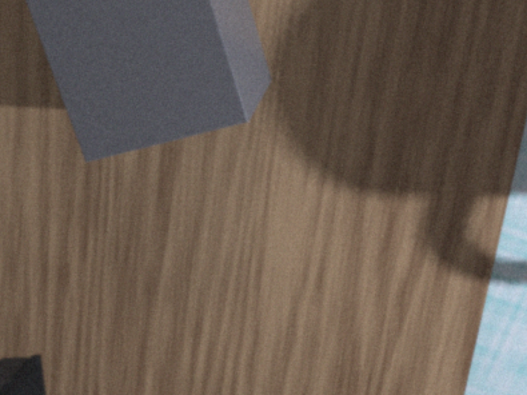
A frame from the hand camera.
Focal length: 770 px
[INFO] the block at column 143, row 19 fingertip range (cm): 15.1
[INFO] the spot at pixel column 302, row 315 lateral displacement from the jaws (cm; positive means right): -1.8
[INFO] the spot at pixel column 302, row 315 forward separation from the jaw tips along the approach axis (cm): 19.2
